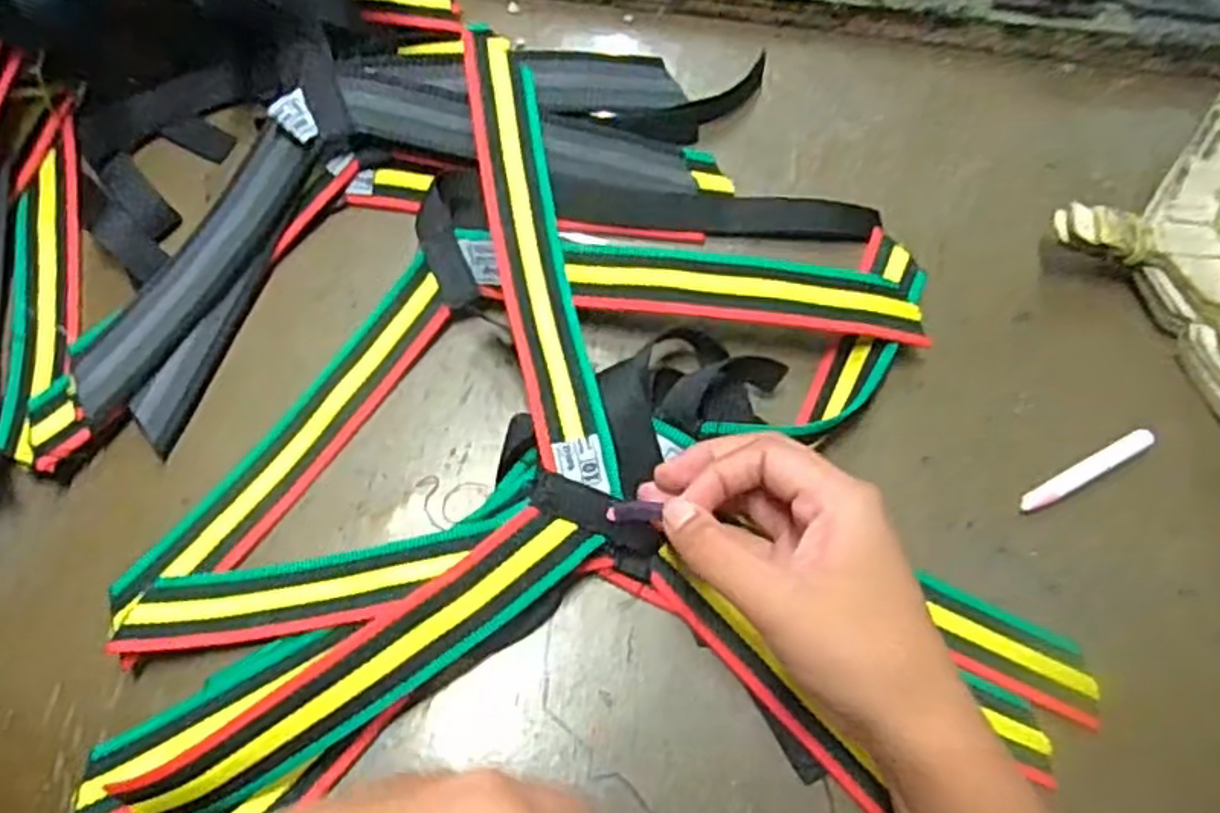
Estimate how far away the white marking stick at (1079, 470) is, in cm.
36.1
